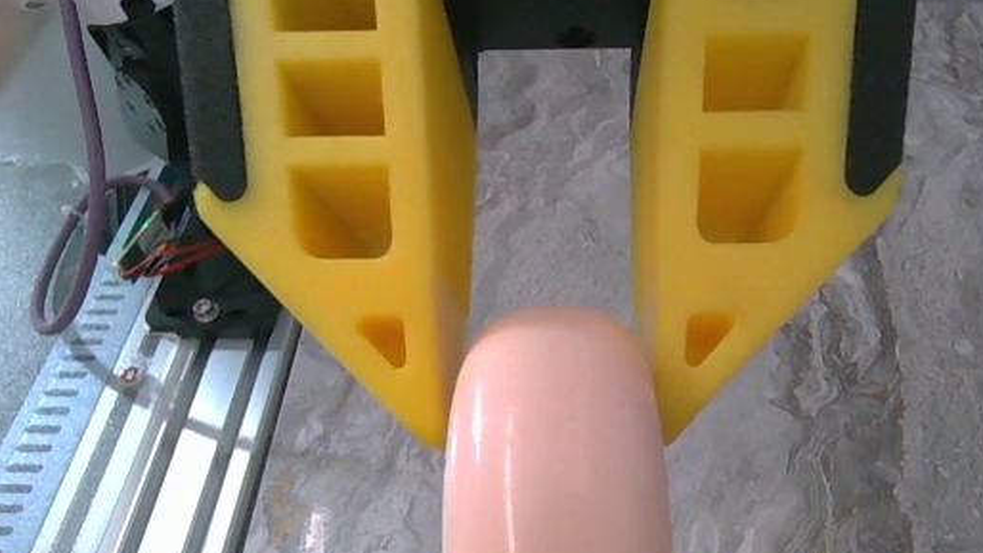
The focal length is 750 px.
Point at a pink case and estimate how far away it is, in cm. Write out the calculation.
Location: (553, 538)
Edge pixels: (442, 546), (672, 546)
Apparent size = 672 − 442 = 230 px
Real size ≈ 1.9 cm
Distance = focal length × real size / apparent size = 750 × 1.9 / 230 = 6.2 cm
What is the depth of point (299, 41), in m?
0.074
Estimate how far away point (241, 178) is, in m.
0.075
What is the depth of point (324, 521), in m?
0.350
